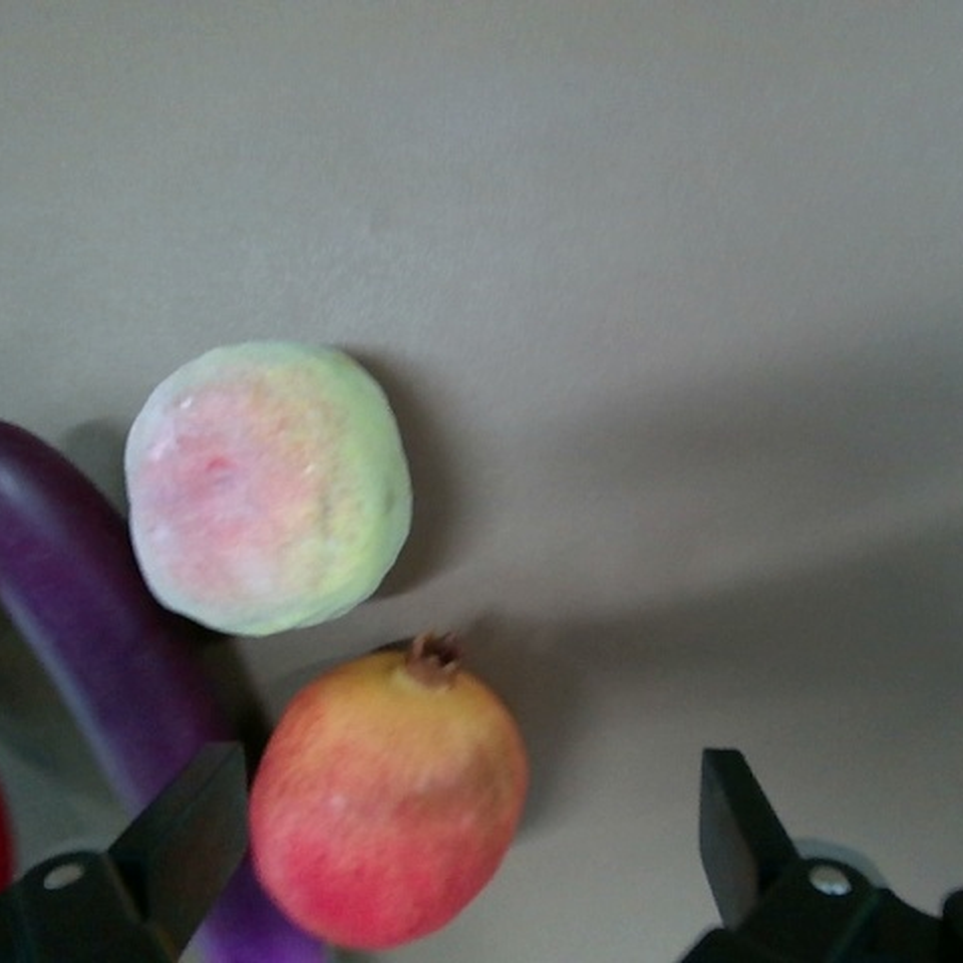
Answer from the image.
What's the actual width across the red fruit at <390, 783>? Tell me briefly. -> Looks like 7 centimetres.
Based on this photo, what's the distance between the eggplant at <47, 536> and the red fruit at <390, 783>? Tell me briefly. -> Somewhere around 11 centimetres.
